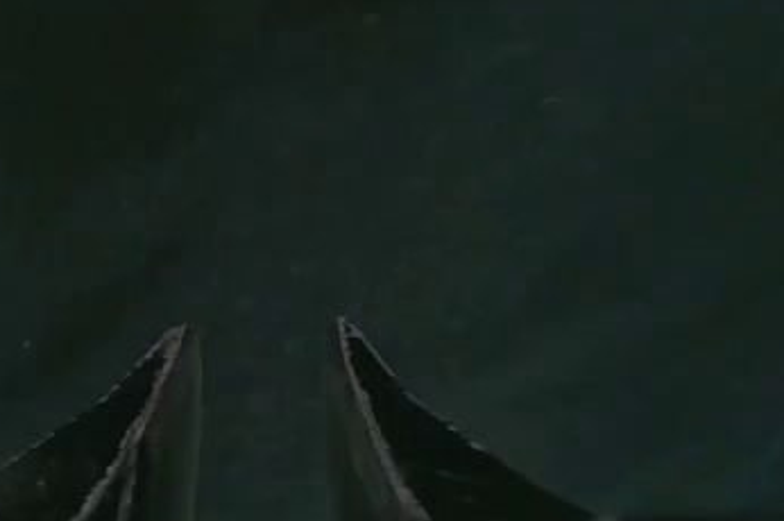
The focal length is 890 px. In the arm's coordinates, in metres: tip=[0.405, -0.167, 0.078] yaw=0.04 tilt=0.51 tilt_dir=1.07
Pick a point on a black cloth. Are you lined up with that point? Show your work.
Black cloth: at (522, 32)
Going straight down, the gripper lands at: (184, 207)
Gap right in the picture ≈ 0.081 m
Gap up in the picture ≈ 0.035 m
Picture right, in the arm's axes = (cos(yaw), sin(yaw)) = (cos(0.04), sin(0.04)) = (0.999, 0.040)
Picture up, in the arm's axes = (-sin(yaw), cos(yaw)) = (-0.040, 0.999)
Move = gap right × picture right + gap up × picture up = 0.081 × (0.999, 0.040) + 0.035 × (-0.040, 0.999) = (0.080, 0.038) m
New position = tip + move = (0.405, -0.167) + (0.080, 0.038) = (0.485, -0.129) m
Length of the move = √(0.080² + 0.038²) = 0.089 m
Lined up (within 0.02 m)? 0.089 ≥ 0.02, so no
